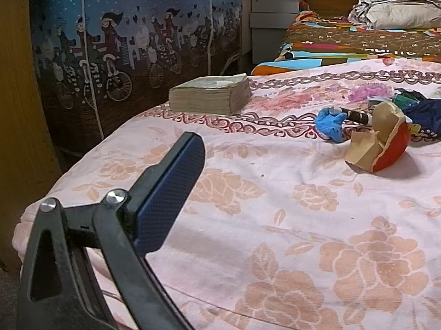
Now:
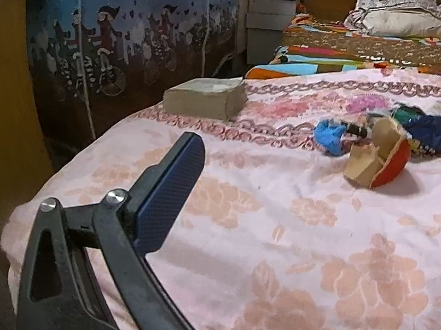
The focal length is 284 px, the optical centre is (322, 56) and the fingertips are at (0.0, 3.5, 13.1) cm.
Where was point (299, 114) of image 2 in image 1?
[302, 105]
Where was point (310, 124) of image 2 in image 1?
[312, 114]
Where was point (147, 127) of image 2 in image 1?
[153, 124]
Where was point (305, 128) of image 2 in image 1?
[307, 118]
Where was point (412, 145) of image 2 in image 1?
[413, 129]
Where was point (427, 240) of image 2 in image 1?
[428, 221]
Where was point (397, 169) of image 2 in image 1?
[397, 152]
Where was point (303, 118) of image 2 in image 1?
[306, 109]
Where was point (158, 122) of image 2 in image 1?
[163, 119]
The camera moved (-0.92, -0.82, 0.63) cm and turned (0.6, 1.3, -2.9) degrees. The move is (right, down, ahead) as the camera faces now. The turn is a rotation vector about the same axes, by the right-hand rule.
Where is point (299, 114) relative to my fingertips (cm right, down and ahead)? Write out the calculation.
Same point in image 1: (302, 105)
Lens distortion: small
With the camera's turn undone = (302, 105) rotated by (-0.6, -1.3, 2.9) degrees = (293, 107)
Disparity in y = 107 - 114 = -7 px, too small to triangulate
Depth by eye ≈ 36.3 cm
Right of the camera ≈ -3.0 cm
Down from the camera ≈ 7.6 cm
Offset = (right, down, depth) - fingertips = (-3.0, 7.6, 36.3) - (0.0, 3.5, 13.1) = (-3.0, 4.1, 23.2) cm
Would closing now pinch that exact spot? no
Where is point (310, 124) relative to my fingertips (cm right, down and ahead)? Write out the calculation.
Same point in image 1: (312, 114)
Lens distortion: small
With the camera's turn undone = (312, 114) rotated by (-0.6, -1.3, 2.9) degrees = (303, 116)
Disparity in y = 116 - 124 = -8 px, too small to triangulate
Depth by eye ≈ 32.7 cm
Right of the camera ≈ -1.5 cm
Down from the camera ≈ 8.0 cm
Offset = (right, down, depth) - fingertips = (-1.5, 8.0, 32.7) - (0.0, 3.5, 13.1) = (-1.5, 4.5, 19.6) cm
Would closing now pinch that exact spot? no
